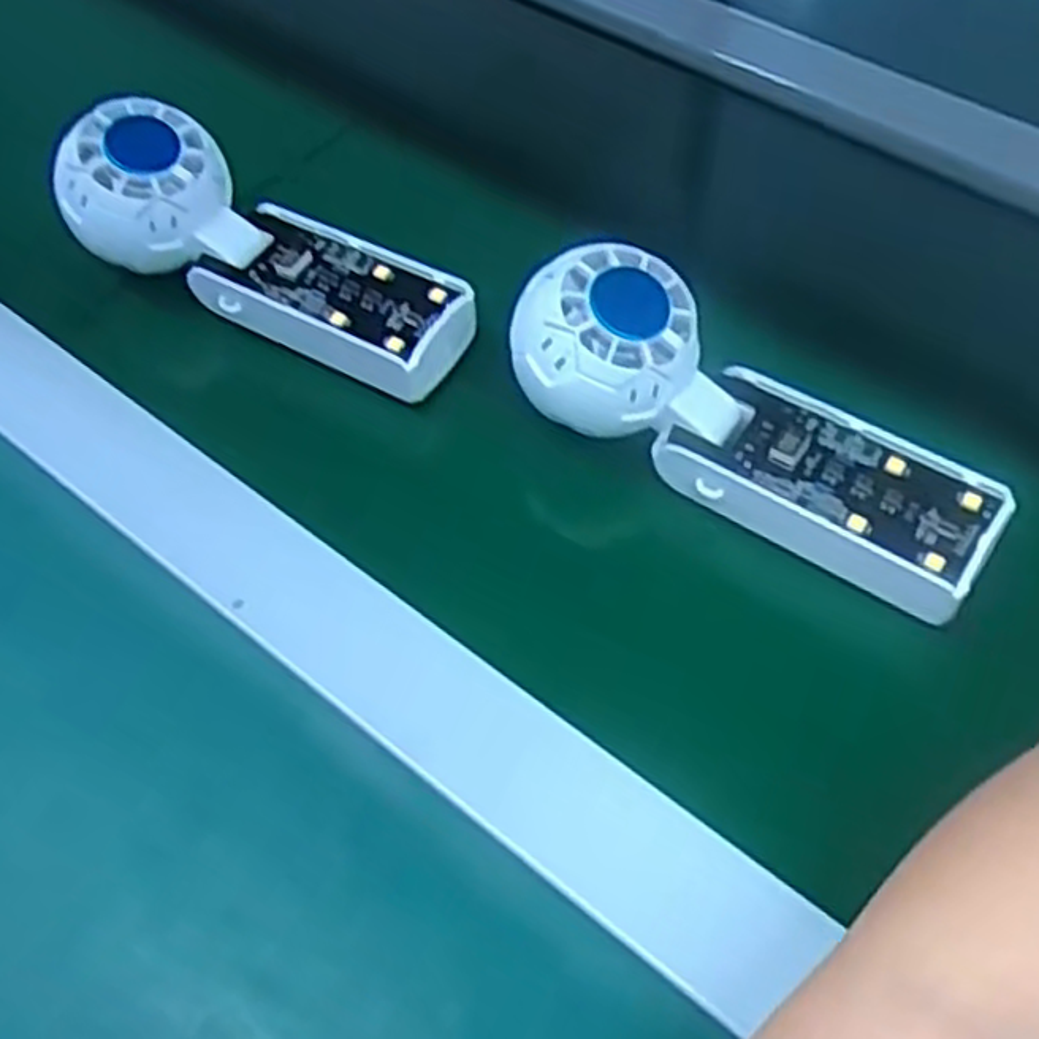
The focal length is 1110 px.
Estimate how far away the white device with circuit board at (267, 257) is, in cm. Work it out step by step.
Edge pixels: (58, 143), (468, 349)
Physical size ≈ 17.0 cm
Size in the image = sqrt((468 - 58)^2 + (349 - 143)^2) = 459 px
Depth = focal length * physical size / size in the image = 1110 * 17.0 / 459 = 41.1 cm
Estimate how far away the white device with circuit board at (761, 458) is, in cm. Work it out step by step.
Edge pixels: (523, 293), (987, 563)
Physical size ≈ 17.6 cm
Size in the image = sqrt((987 - 523)^2 + (563 - 293)^2) = 537 px
Depth = focal length * physical size / size in the image = 1110 * 17.6 / 537 = 36.4 cm
